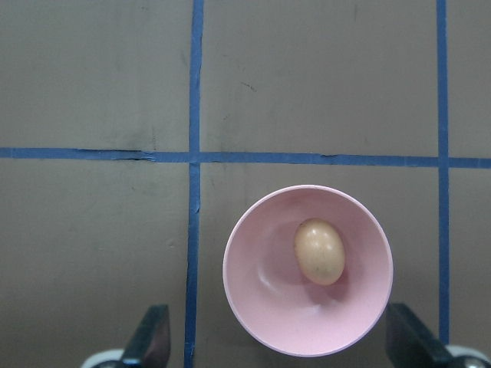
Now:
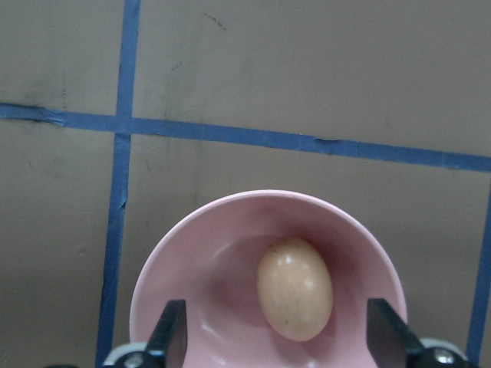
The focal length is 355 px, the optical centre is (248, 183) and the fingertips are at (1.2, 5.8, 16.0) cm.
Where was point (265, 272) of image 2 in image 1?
[300, 241]
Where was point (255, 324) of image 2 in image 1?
[293, 281]
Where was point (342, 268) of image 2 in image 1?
[348, 235]
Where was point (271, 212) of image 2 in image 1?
[299, 203]
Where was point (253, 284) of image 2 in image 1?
[291, 251]
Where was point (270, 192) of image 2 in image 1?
[300, 186]
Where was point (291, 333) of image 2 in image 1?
[320, 279]
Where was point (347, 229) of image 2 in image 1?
[349, 206]
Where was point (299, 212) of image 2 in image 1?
[318, 200]
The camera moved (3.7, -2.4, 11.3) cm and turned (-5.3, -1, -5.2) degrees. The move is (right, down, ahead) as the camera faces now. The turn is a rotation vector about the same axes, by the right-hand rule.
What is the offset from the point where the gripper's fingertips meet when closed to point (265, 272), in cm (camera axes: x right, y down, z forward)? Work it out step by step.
Same point in image 1: (300, 241)
Lens distortion: small
Without the rotation = (300, 241) rotated by (5.3, 1, 5.2) degrees = (302, 213)
Shift in y = 213 - 272 = -59 px
Pixels from centre = 213 - 183 = 30 px
Depth = (focal length * move down - pixels from centre * move ahead) / shift = (355 * (-2.4) - 30 * 11.3) / (-59) = (-852 - 339) / (-59) = -1191 / (-59) = 20.2 cm
Right of the camera = (x - centre x) * depth / focal length = (265 - 248) * 20.2 / 355 = 1.0 cm
Down from the camera = (y - centre y) * depth / focal length = (272 - 183) * 20.2 / 355 = 5.1 cm
From the fingertips = (right, down, depth) - fingertips = (1.0, 5.1, 20.2) - (1.2, 5.8, 16.0) = (-0.2, -0.7, 4.2) cm
Between the fingers? no
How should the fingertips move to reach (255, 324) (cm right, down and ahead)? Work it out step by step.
Same point in image 1: (293, 281)
Lens distortion: small
Without the rotation = (293, 281) rotated by (5.3, 1, 5.2) degrees = (291, 251)
Shift in y = 251 - 324 = -73 px
Pixels from centre = 251 - 183 = 68 px
Depth = (focal length * move down - pixels from centre * move ahead) / shift = (355 * (-2.4) - 68 * 11.3) / (-73) = (-852 - 768.4) / (-73) = -1620.4 / (-73) = 22.2 cm
Right of the camera = (x - centre x) * depth / focal length = (255 - 248) * 22.2 / 355 = 0.4 cm
Down from the camera = (y - centre y) * depth / focal length = (324 - 183) * 22.2 / 355 = 8.8 cm
From the fingertips = (right, down, depth) - fingertips = (0.4, 8.8, 22.2) - (1.2, 5.8, 16.0) = (-0.8, 3.0, 6.2) cm
Between the fingers? no
